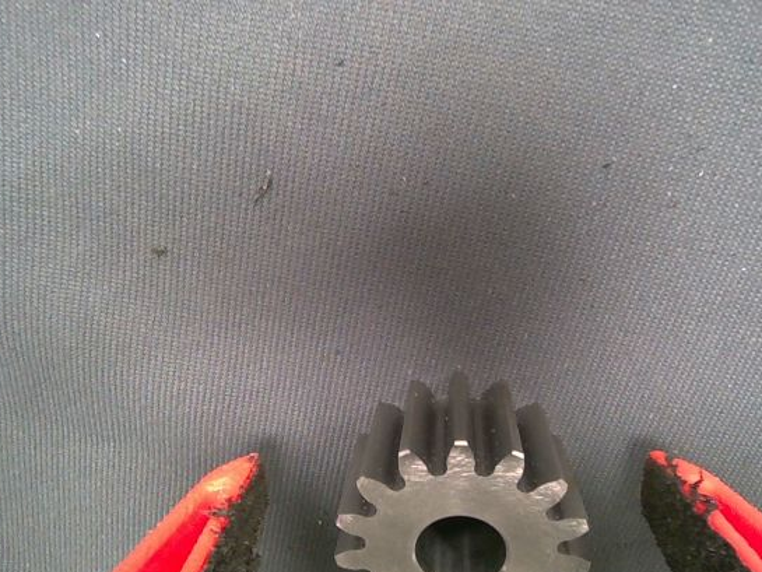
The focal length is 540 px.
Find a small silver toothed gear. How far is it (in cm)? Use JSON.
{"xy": [483, 490], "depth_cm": 7.9}
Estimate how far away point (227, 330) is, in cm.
10.1
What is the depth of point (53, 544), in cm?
12.7
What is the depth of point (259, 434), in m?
0.11
